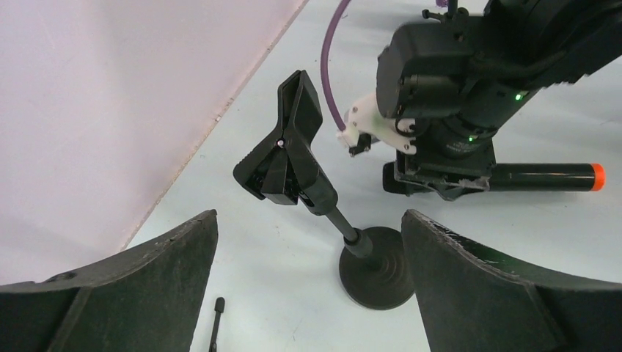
Measured left/right from the fingertips, the round-base stand at pixel (376,279) sits 3.3 inches to the right.
To line up with the small tripod stand at pixel (279,174), the gripper must shift left.
Moving straight along its axis, the tool tip reaches the level of the small tripod stand at pixel (279,174) after 1.1 inches.
The approach depth from the fingertips to the round-base stand at pixel (376,279) is about 3.2 inches.
